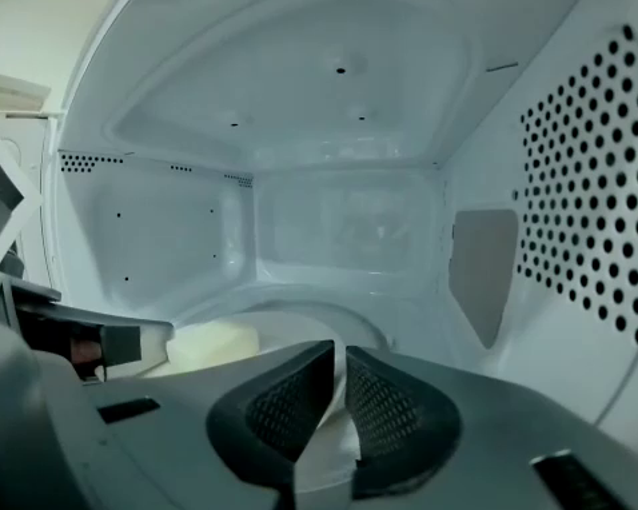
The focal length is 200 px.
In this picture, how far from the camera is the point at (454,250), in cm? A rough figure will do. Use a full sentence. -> Looking through the camera, the point at (454,250) is about 16 cm away.
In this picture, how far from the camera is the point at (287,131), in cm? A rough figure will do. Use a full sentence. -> Looking through the camera, the point at (287,131) is about 18 cm away.
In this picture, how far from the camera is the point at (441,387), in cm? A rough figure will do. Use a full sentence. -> Looking through the camera, the point at (441,387) is about 6 cm away.
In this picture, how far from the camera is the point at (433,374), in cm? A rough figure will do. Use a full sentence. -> Looking through the camera, the point at (433,374) is about 7 cm away.
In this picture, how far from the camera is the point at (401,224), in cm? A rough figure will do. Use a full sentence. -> Looking through the camera, the point at (401,224) is about 25 cm away.
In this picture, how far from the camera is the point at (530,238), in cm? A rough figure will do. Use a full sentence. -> Looking through the camera, the point at (530,238) is about 5 cm away.
